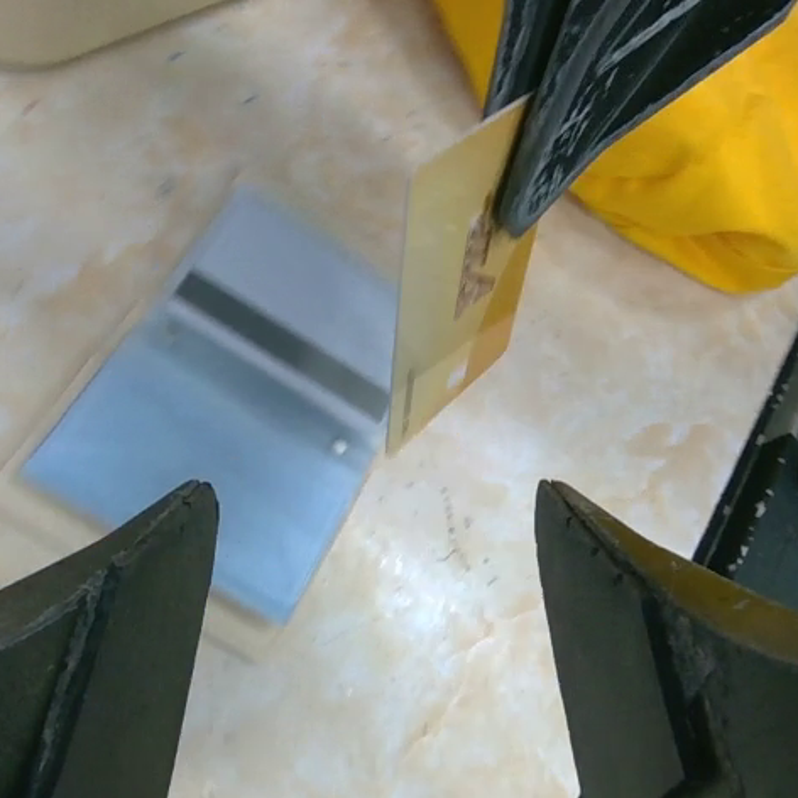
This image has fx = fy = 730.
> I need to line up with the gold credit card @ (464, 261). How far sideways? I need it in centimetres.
right by 2.0 centimetres
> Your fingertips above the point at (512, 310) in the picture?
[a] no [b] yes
a
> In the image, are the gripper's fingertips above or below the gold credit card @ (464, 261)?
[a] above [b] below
b
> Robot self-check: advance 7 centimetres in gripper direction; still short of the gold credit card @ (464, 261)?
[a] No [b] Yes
a
